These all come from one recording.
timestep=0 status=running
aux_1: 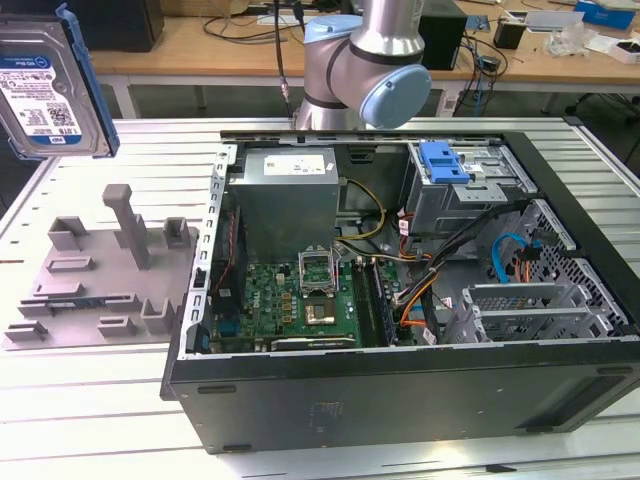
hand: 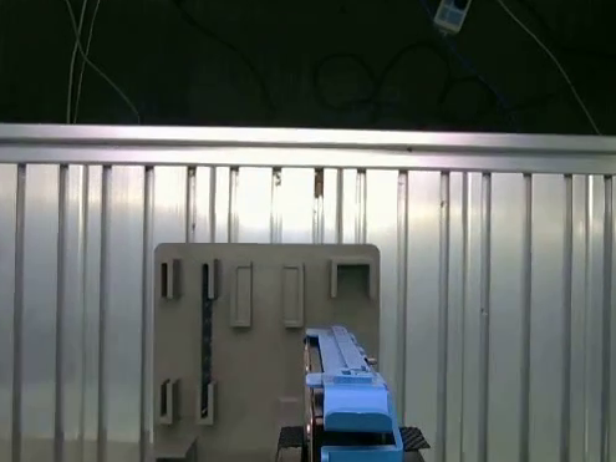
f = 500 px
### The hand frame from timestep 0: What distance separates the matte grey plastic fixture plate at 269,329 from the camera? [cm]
44.3

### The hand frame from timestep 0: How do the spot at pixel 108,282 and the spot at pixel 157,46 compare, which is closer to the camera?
spot at pixel 108,282

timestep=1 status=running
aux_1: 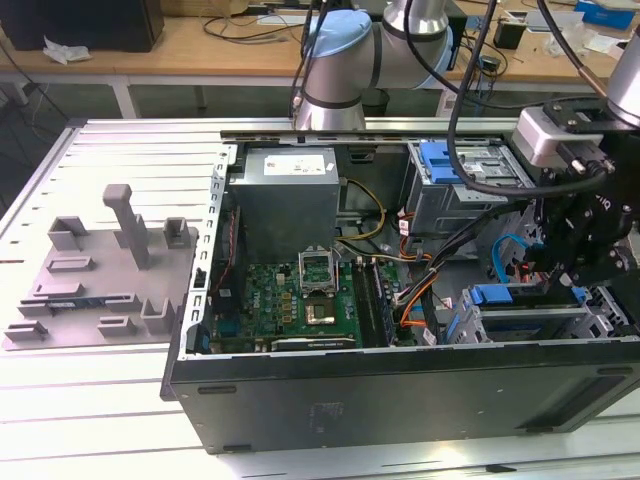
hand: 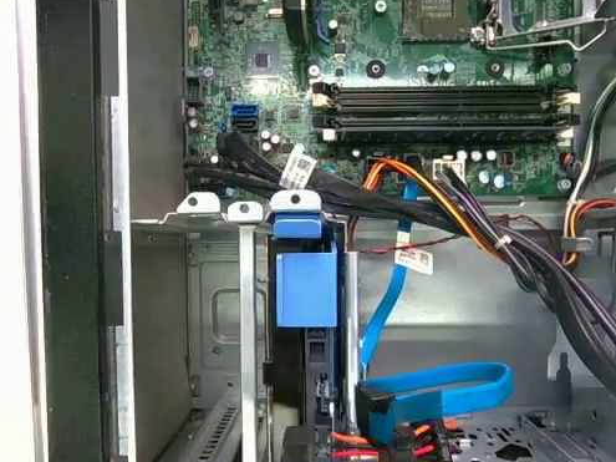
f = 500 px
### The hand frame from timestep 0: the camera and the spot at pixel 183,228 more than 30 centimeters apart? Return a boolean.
true

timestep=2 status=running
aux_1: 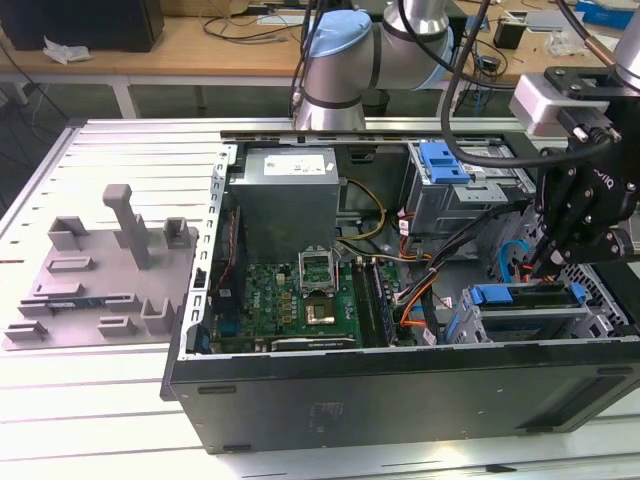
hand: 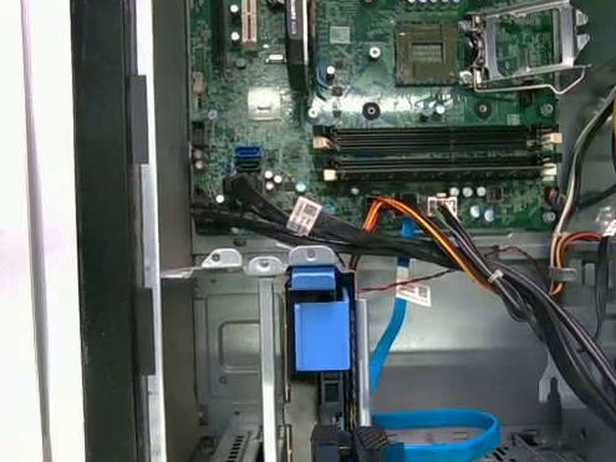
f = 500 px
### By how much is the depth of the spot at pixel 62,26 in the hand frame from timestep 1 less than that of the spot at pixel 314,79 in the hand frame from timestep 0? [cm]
114.8

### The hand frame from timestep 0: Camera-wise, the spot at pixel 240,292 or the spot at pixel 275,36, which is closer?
spot at pixel 240,292

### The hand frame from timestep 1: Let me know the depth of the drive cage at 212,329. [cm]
32.8

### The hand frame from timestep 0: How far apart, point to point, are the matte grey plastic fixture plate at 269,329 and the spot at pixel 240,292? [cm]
4.3

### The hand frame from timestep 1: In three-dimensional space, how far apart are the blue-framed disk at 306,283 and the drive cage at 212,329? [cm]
17.4

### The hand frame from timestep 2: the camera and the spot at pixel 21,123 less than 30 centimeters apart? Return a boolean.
false

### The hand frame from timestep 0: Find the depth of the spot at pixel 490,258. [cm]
46.0

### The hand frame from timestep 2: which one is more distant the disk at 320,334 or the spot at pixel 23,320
spot at pixel 23,320

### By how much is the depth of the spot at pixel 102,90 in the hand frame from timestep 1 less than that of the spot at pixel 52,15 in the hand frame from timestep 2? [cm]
19.2

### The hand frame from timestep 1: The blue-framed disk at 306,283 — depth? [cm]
17.4

